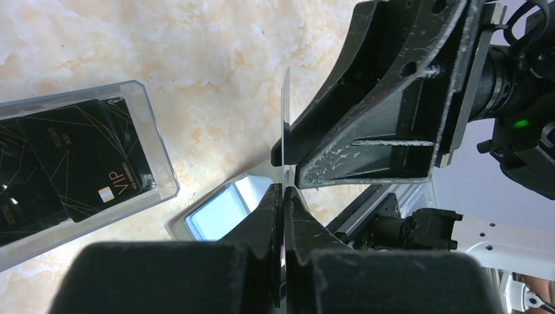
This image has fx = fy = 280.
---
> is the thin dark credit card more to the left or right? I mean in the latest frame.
left
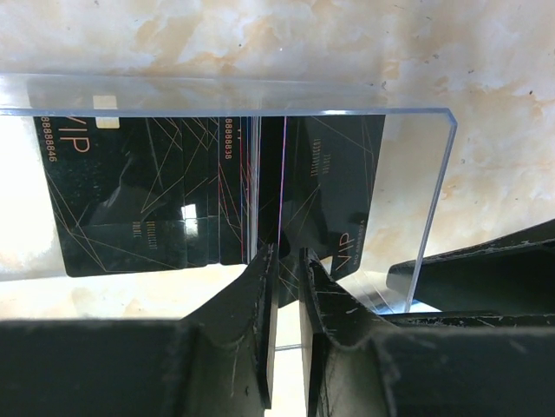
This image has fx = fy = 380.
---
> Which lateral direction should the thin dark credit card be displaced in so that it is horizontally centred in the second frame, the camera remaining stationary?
right
